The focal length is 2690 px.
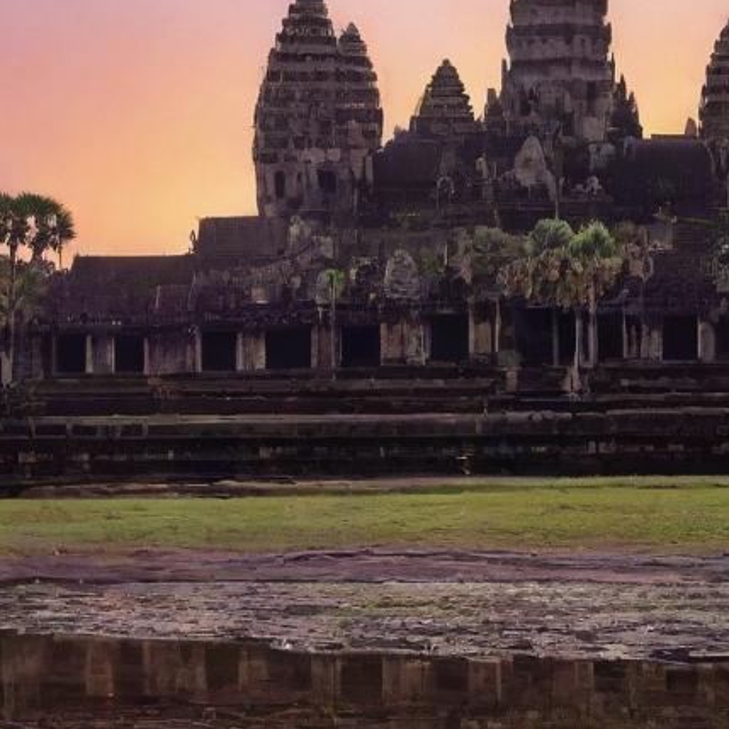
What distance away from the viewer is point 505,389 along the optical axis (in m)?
79.4

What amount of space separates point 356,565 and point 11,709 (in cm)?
989

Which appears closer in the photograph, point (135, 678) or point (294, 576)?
point (135, 678)

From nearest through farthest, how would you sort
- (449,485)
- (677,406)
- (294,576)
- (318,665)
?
(318,665), (294,576), (449,485), (677,406)

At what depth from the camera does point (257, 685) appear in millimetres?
19439

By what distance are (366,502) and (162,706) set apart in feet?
60.4

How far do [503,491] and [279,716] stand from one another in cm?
2127

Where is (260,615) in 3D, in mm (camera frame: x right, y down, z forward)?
(-922, 2244, 24059)

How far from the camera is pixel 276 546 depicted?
30.3 m

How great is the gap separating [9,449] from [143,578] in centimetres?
1552

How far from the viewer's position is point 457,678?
19.5 metres

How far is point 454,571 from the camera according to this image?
27509 mm

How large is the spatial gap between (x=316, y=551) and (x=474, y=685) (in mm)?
10559

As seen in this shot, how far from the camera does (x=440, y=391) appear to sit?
249 ft

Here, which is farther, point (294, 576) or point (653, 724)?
point (294, 576)

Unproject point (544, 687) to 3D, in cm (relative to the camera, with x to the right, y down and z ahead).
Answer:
(127, 228, 1895)

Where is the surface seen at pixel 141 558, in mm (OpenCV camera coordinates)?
(-2438, 2126, 29650)

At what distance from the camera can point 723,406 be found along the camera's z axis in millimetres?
68478

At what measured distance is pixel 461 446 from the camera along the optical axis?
43270mm

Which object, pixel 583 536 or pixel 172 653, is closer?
pixel 172 653

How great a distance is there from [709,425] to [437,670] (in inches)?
950

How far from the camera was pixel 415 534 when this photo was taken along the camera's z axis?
31.4 metres

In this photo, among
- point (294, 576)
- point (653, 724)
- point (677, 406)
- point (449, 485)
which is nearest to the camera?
point (653, 724)
